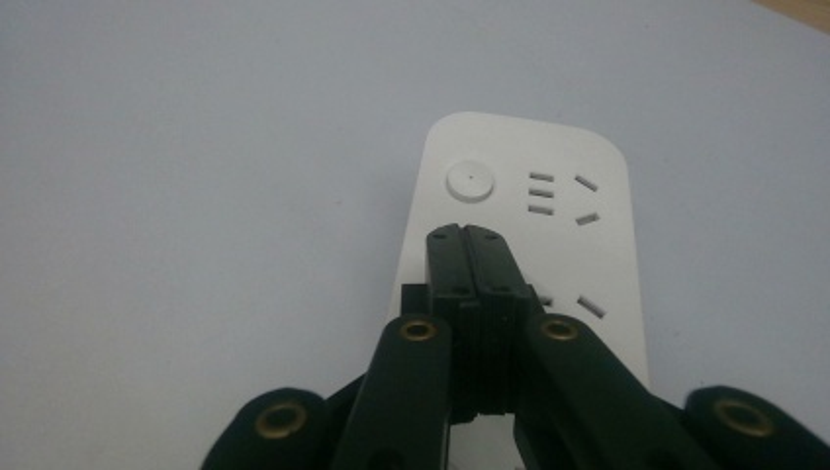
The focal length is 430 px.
<question>I'm wondering whether the round button is less wide than 0.028 m. Reply YES or NO.</question>
<answer>YES</answer>
